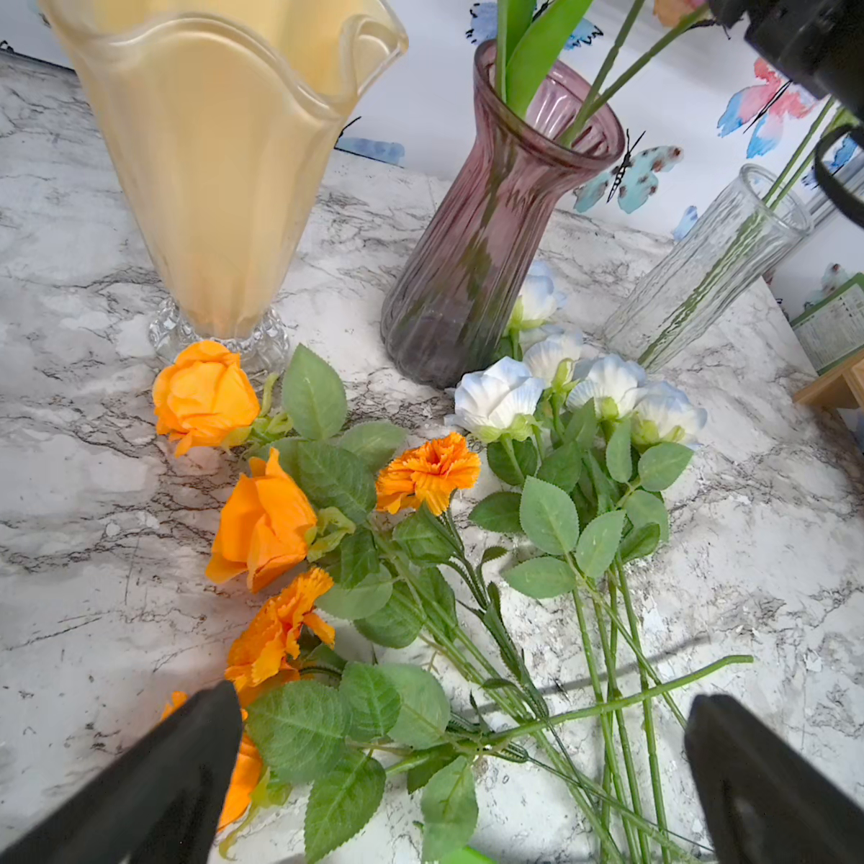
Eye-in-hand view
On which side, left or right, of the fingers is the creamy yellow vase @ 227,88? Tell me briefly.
Going by the photo, left.

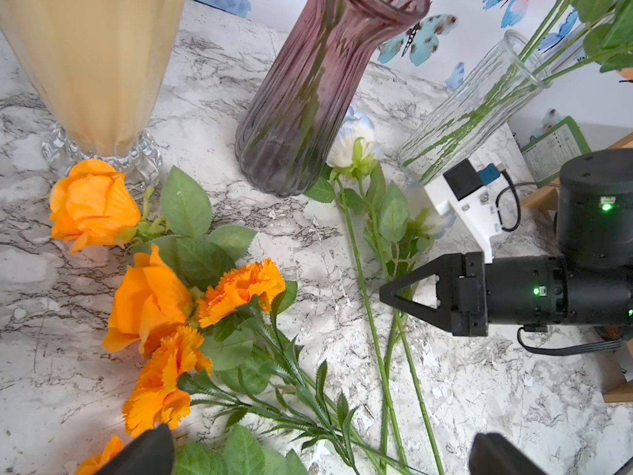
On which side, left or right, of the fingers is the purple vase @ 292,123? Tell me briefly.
Going by the photo, left.

